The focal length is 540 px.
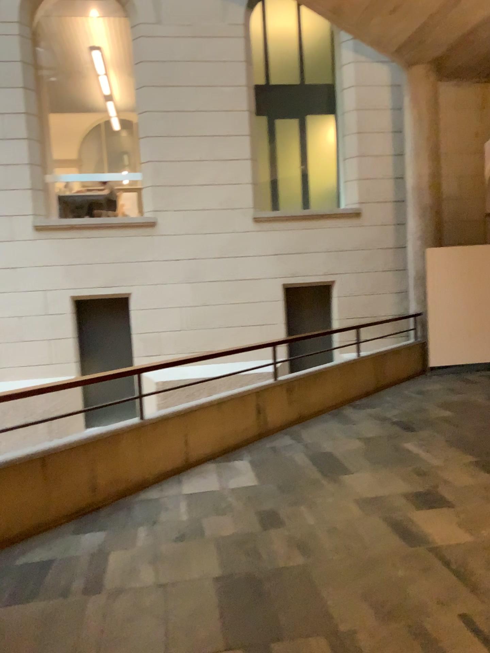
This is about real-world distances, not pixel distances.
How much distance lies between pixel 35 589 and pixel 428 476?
281cm

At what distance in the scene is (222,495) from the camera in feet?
13.3

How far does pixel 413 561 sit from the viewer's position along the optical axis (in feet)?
9.66

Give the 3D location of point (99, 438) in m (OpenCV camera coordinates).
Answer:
(-1.10, 0.86, 4.06)

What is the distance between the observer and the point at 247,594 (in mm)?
2717

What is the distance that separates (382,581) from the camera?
9.06 feet

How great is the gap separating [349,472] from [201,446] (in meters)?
1.34

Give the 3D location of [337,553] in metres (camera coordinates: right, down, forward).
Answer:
(0.52, 1.30, 3.07)

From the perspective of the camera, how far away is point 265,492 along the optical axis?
4051 millimetres

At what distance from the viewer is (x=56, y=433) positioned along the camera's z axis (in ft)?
12.8

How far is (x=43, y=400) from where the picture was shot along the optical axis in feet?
12.4

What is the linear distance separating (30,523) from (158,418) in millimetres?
1301

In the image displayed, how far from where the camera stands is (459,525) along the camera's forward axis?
332cm

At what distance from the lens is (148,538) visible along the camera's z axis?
3.41 metres

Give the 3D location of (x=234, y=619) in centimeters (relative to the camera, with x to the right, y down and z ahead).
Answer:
(-5, 138, 252)

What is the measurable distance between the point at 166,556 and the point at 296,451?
201cm
